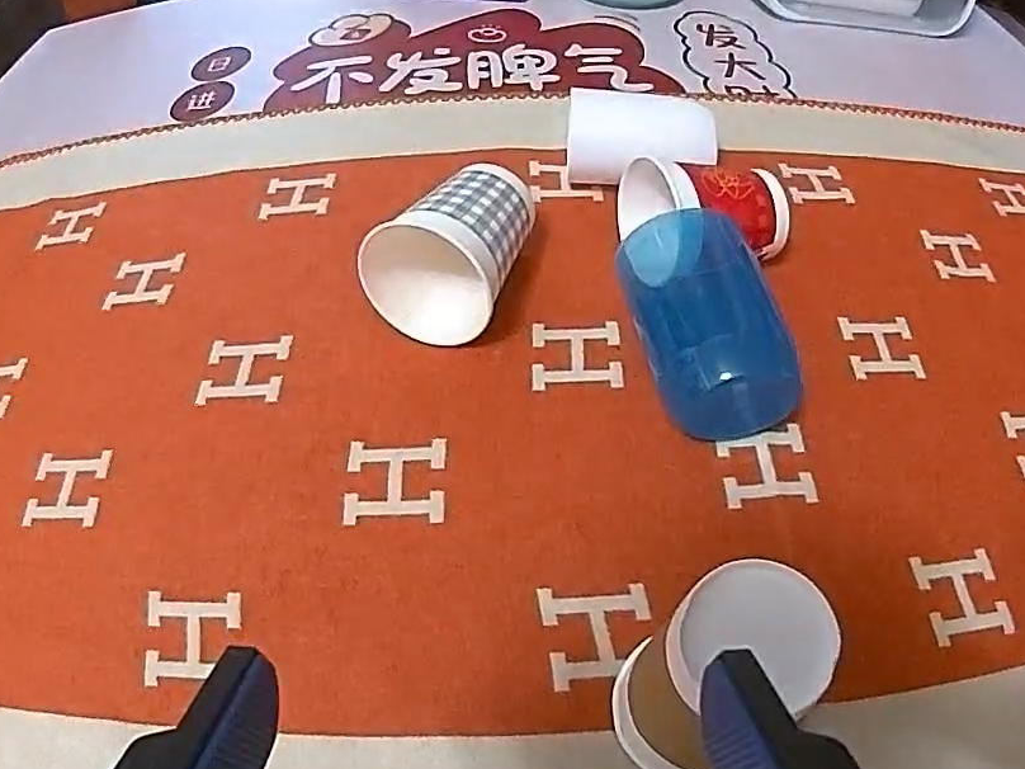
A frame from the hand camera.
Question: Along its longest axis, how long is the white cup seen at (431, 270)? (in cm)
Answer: Best guess, 10.3 cm.

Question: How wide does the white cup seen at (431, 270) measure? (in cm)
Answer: Looks like 6.4 cm.

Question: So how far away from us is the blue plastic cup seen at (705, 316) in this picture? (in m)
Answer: Roughly 0.343 m from the viewpoint.

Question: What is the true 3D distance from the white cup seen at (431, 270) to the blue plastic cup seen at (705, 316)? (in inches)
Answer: Looks like 5.5 in.

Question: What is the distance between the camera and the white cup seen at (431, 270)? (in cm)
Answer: 38.8 cm or so.

